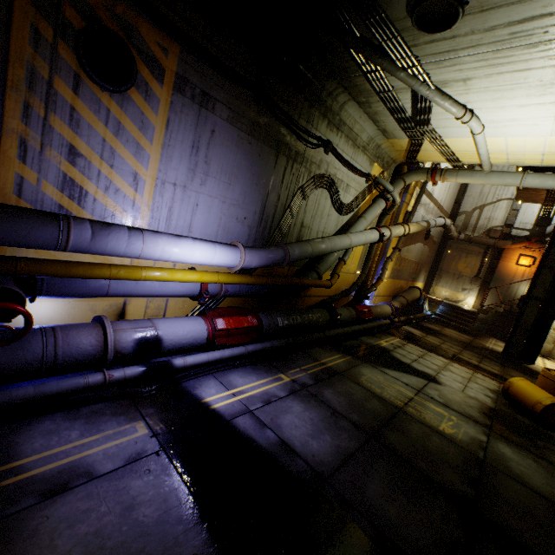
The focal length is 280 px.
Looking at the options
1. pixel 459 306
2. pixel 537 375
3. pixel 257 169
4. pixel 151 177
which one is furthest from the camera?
pixel 459 306

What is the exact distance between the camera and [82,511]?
102 inches

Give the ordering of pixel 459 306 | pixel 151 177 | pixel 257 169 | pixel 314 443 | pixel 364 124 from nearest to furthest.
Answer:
pixel 314 443 < pixel 151 177 < pixel 257 169 < pixel 364 124 < pixel 459 306

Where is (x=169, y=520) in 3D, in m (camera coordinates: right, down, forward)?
(-1.05, 2.37, 2.70)

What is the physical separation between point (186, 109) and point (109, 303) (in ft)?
13.1

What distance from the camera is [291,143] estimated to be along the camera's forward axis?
746 centimetres

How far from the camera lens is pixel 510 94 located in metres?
6.17

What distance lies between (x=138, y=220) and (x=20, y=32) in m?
2.76

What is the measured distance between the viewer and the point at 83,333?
4164mm

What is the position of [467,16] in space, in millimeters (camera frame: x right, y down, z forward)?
(3156, -4336, 4602)

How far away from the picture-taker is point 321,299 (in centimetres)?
1109

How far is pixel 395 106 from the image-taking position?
7.64 metres

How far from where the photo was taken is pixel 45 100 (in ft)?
12.8

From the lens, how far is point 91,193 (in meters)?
4.62

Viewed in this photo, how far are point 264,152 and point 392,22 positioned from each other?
3.42 metres

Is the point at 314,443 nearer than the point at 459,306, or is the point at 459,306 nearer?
the point at 314,443

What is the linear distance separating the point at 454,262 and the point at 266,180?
19.2 metres

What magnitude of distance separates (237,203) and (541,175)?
33.3 ft

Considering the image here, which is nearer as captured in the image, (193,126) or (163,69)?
(163,69)

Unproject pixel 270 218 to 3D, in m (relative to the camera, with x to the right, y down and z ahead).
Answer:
(-0.21, -1.65, 7.72)

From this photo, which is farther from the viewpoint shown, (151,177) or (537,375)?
(537,375)

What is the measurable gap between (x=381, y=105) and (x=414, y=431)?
8.34 m

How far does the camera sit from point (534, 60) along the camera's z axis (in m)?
5.11
